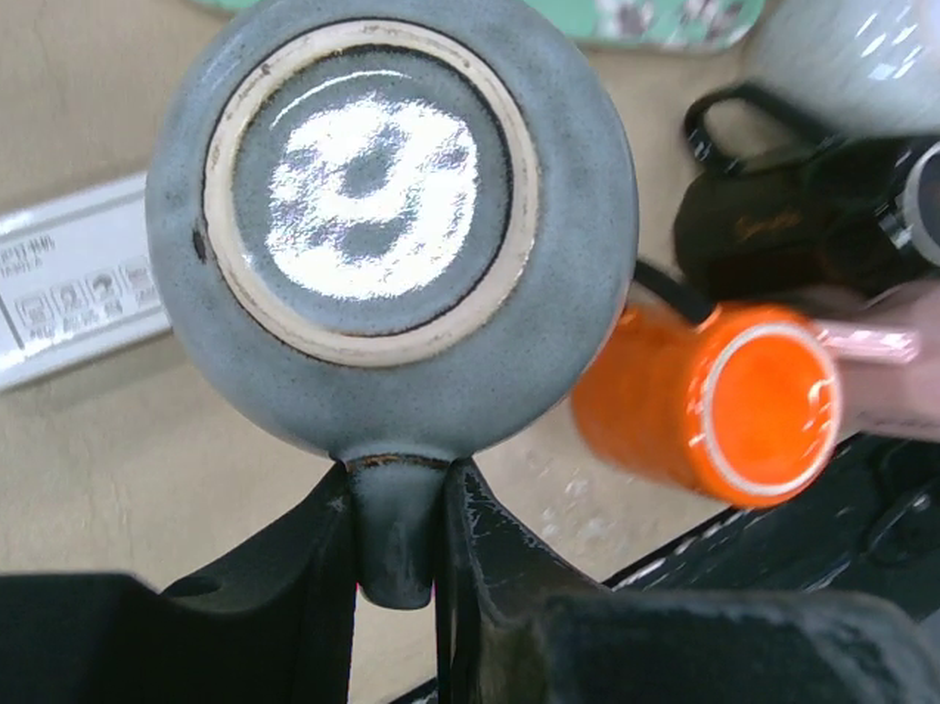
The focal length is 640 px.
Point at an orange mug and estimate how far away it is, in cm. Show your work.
Pixel: (707, 402)
Edges: (712, 497), (762, 305)
Span in pixels = √((762 - 712)² + (497 - 305)²) = 198 px
True span ≈ 7.8 cm
Depth = focal length · true span / span in pixels = 640 · 7.8 / 198 = 25.2 cm
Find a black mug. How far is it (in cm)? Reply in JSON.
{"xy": [850, 213], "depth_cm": 24.4}
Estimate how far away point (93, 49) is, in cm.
24.9
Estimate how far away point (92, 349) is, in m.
0.222
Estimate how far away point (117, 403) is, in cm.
25.6
